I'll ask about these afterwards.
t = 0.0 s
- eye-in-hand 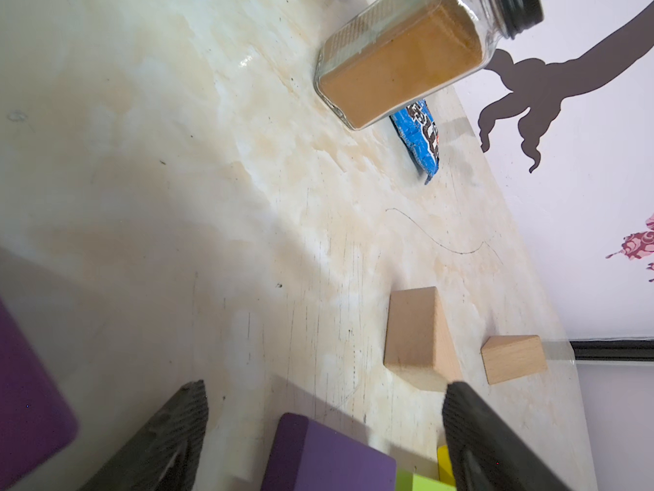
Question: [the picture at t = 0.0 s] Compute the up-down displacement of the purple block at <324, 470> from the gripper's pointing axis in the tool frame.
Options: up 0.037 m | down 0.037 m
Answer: down 0.037 m

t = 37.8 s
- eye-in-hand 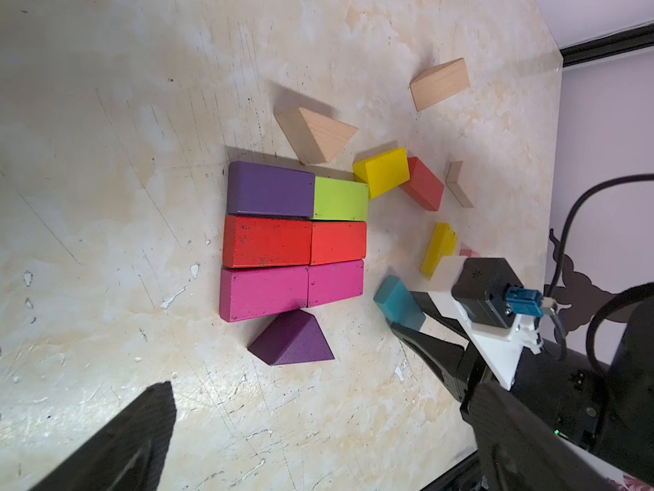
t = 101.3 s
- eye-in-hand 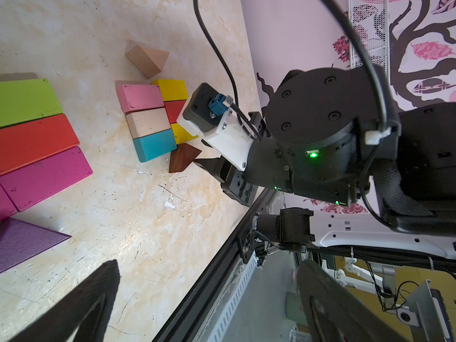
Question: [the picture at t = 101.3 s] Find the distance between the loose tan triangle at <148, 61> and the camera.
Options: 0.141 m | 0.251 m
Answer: 0.251 m

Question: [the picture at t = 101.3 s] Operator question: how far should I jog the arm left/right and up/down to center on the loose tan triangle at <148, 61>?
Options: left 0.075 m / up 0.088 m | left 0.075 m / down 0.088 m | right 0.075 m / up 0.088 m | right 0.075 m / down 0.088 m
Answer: left 0.075 m / up 0.088 m

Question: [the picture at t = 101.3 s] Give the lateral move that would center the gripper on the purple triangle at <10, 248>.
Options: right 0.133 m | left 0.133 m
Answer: left 0.133 m

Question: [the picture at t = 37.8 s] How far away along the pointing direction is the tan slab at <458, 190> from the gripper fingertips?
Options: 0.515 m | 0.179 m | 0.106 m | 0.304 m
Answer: 0.304 m

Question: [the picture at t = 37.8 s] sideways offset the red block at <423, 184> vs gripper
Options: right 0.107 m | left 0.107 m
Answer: right 0.107 m

